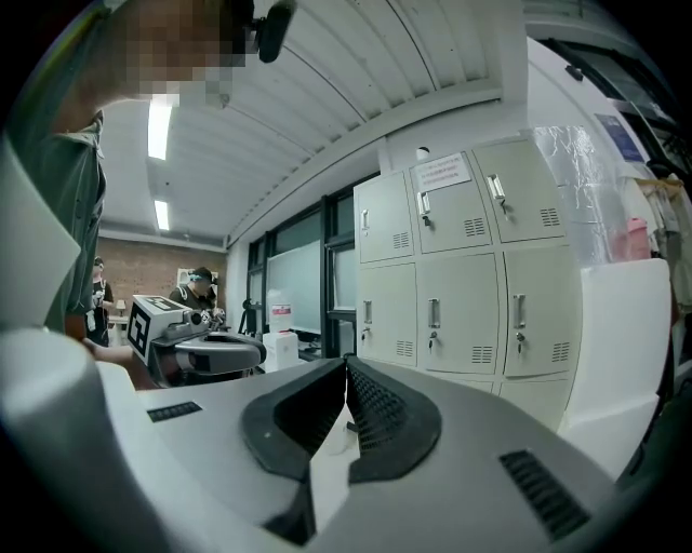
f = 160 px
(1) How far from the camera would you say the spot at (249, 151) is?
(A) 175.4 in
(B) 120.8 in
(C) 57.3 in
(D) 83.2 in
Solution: C
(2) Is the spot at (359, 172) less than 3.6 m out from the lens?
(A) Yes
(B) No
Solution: A
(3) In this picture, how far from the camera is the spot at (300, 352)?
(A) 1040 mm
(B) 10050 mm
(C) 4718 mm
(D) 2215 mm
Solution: D
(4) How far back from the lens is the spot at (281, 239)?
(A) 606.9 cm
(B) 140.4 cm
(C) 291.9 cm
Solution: C
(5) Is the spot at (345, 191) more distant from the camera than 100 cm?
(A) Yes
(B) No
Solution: A
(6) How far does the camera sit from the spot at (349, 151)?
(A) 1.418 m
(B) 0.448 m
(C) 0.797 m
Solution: A
